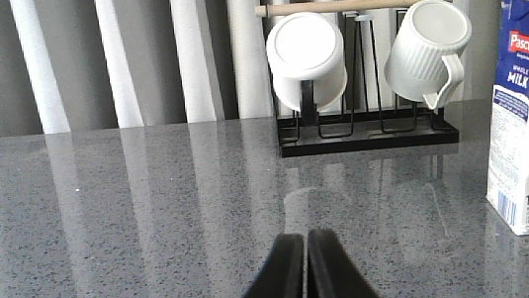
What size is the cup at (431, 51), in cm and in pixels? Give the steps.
Actual size ≈ 11.6 cm
Endpoints: (412, 100), (451, 4)
Size in the image = sqrt((451 - 412)^2 + (100 - 4)^2) = 104 px
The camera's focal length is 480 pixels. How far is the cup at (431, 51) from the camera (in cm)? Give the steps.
Distance = focal length * actual size / size in the image = 480 * 11.6 / 104 = 53.5 cm
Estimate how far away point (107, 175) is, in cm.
56.5
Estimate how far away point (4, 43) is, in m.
0.737
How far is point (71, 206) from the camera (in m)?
0.490
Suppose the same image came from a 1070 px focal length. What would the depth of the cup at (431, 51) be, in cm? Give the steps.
Distance = focal length * actual size / size in the image = 1070 * 11.6 / 104 = 119.3 cm
